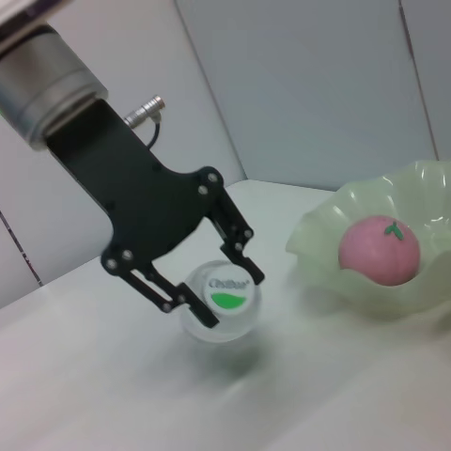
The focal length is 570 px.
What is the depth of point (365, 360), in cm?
41.1
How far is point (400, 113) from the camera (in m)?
0.59
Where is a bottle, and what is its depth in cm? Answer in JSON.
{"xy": [225, 304], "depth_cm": 38.8}
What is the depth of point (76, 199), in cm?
83.5
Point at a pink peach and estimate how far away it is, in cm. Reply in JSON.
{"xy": [380, 248], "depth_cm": 45.4}
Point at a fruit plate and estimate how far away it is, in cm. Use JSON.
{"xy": [445, 226], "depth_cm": 53.7}
